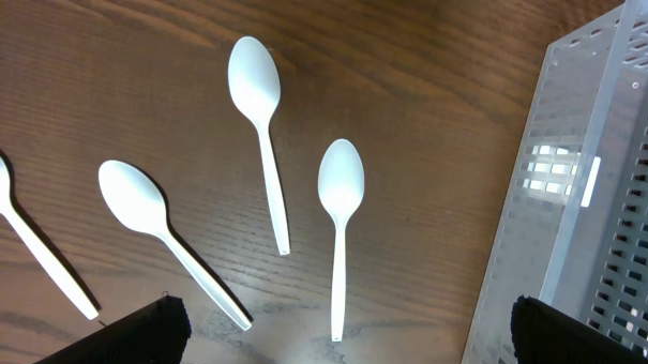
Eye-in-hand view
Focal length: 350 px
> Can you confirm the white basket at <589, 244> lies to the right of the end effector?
Yes
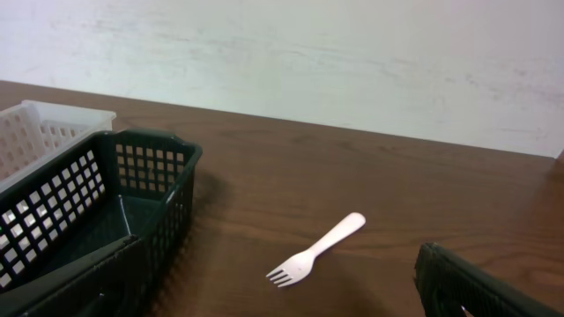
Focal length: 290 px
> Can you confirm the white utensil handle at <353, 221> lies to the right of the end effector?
Yes
